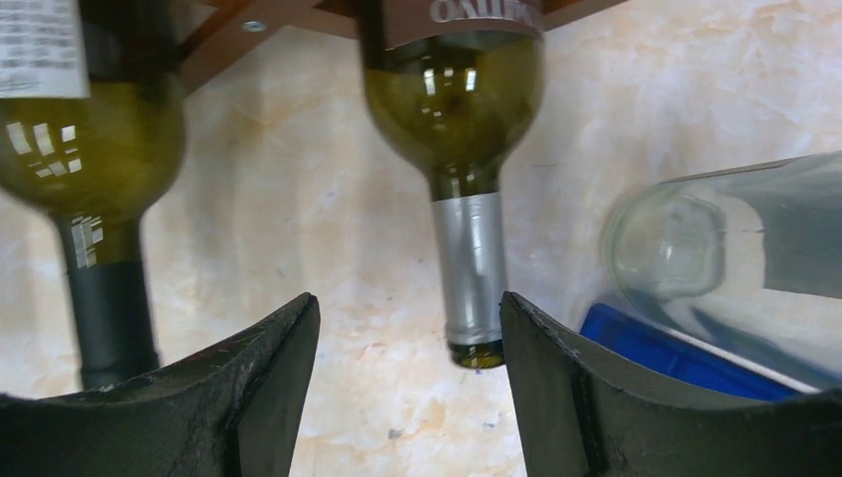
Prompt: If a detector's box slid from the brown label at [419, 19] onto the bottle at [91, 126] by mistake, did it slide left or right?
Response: left

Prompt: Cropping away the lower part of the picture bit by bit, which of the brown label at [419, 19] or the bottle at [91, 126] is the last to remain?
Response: the brown label

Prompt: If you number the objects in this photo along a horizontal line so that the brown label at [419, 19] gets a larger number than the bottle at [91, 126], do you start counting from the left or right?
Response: left

